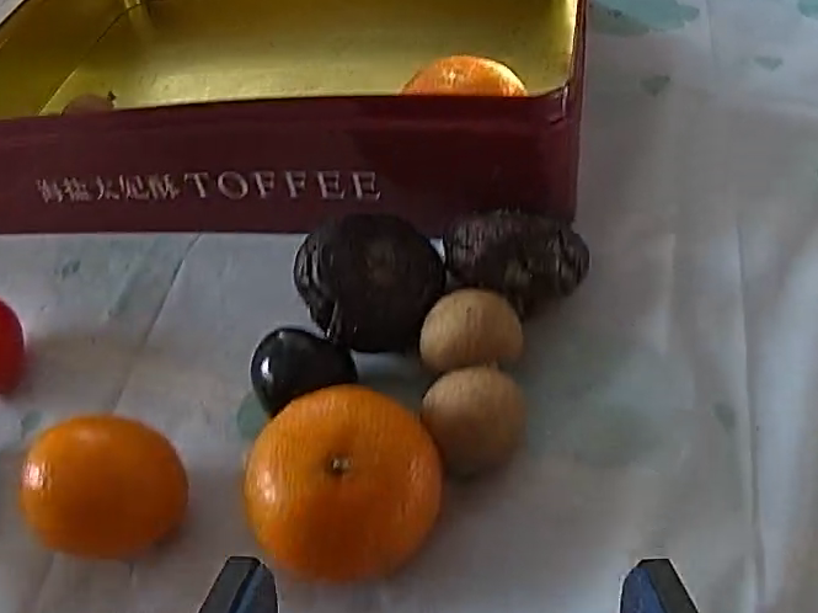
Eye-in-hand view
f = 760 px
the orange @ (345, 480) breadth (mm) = 41
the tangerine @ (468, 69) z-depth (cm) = 22.2
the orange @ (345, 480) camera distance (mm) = 146
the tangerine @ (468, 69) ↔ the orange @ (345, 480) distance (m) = 0.141
